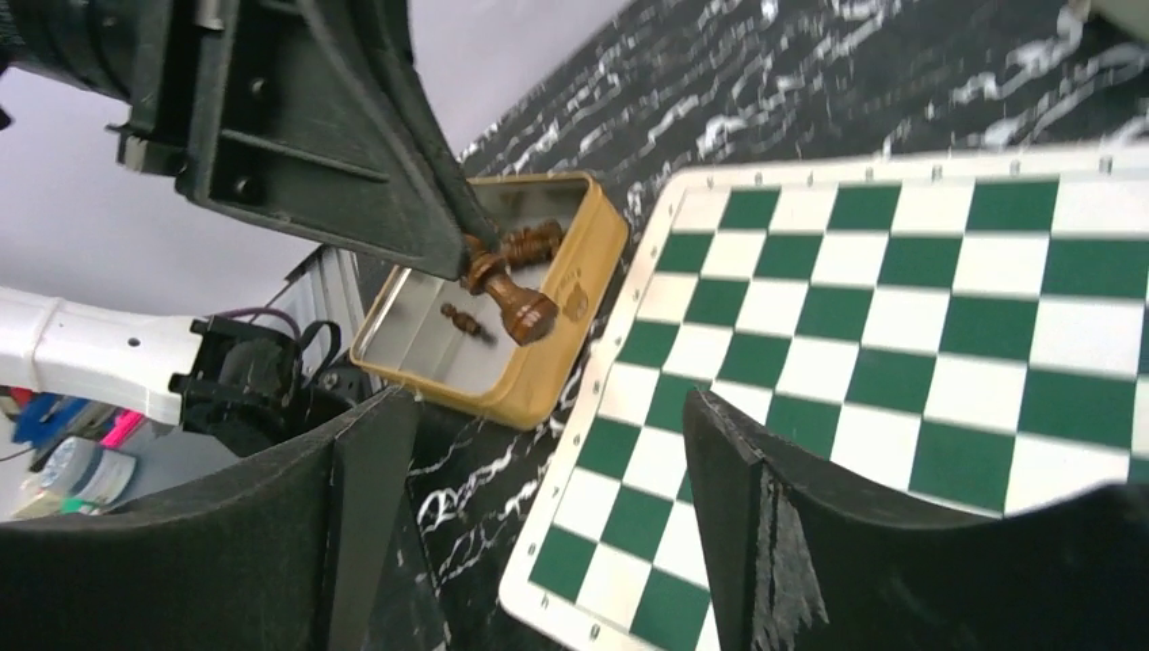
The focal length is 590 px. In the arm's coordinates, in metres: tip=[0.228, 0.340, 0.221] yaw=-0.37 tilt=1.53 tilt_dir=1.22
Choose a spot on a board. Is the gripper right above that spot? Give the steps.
Board: at (899, 299)
Going straight down, the gripper lands at: (767, 578)
Error right in the picture ≈ 0.104 m
Error up in the picture ≈ 0.128 m
Picture right, in the arm's axes = (cos(yaw), sin(yaw)) = (cos(-0.37), sin(-0.37)) = (0.932, -0.362)
Picture up, in the arm's axes = (-sin(yaw), cos(yaw)) = (0.362, 0.932)
Move = error right * picture right + error up * picture up = 0.104 * (0.932, -0.362) + 0.128 * (0.362, 0.932) = (0.143, 0.082) m
Goal = tip + move = (0.228, 0.340) + (0.143, 0.082) = (0.371, 0.422) m
Length of the move = sqrt(0.143^2 + 0.082^2) = 0.165 m
Lined up (within 0.02 m)? 0.165 >= 0.02, so no
